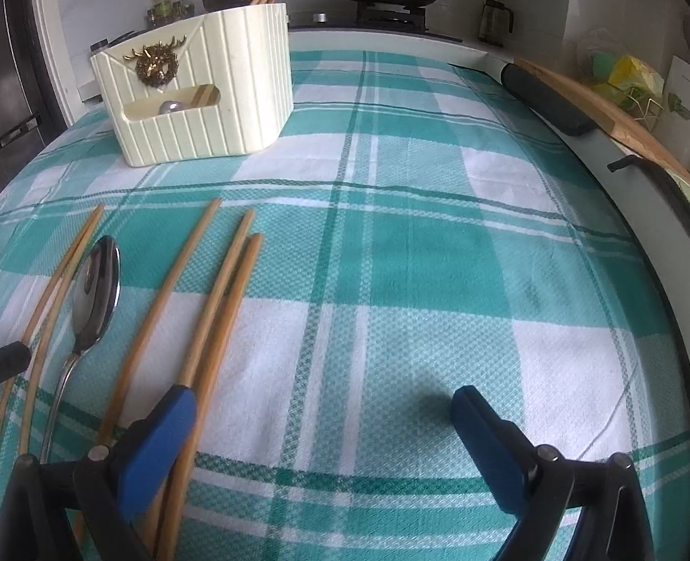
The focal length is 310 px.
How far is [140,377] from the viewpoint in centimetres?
11.4

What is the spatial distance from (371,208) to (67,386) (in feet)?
0.672

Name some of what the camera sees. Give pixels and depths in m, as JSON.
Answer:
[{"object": "spoon", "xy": [93, 294], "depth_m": 0.123}]

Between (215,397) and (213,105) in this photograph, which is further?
(213,105)

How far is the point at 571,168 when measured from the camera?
0.258 meters

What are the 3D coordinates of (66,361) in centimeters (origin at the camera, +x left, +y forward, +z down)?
(14.9, 11.2, 4.2)

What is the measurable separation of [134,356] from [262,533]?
0.097 metres

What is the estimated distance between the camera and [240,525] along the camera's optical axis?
0.081 metres

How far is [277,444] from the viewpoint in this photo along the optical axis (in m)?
0.103

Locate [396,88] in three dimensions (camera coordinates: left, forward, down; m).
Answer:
(-0.074, 0.357, -0.260)

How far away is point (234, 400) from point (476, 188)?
0.209 meters

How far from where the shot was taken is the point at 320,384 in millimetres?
119

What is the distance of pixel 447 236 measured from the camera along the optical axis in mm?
175

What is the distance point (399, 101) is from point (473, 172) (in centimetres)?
16.4

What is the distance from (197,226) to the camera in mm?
171

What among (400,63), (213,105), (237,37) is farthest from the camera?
(400,63)

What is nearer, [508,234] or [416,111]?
[508,234]

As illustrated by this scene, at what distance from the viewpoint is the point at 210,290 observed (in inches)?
5.75
